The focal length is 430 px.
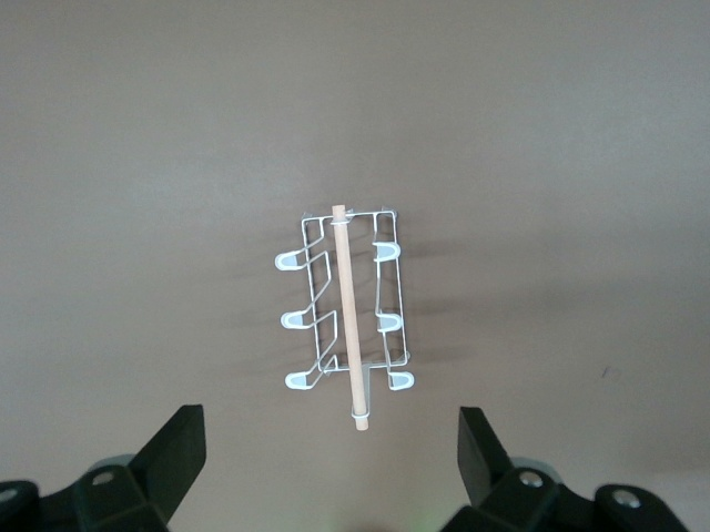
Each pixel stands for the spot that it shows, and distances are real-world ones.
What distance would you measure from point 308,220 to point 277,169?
0.084m

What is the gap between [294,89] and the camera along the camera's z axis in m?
0.593

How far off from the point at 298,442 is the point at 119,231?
0.420m

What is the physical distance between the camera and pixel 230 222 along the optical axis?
623mm

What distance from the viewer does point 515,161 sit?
597mm

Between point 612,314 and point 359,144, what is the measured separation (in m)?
0.442

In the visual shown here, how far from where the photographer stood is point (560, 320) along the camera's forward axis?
62.9cm

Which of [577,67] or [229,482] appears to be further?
[229,482]

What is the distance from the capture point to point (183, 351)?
65.5 cm

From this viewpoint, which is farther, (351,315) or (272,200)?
(272,200)

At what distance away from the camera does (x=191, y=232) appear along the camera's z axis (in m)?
0.626

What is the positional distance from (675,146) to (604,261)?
180mm

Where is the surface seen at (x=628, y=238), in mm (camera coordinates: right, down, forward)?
(385, -46, 609)

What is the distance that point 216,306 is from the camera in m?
0.642

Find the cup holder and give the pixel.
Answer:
(343, 317)

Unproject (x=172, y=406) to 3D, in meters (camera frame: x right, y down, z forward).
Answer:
(-0.291, 0.212, 0.668)

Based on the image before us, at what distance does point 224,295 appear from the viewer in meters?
0.639

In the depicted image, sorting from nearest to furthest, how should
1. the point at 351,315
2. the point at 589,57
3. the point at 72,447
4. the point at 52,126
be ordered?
the point at 351,315 < the point at 589,57 < the point at 52,126 < the point at 72,447
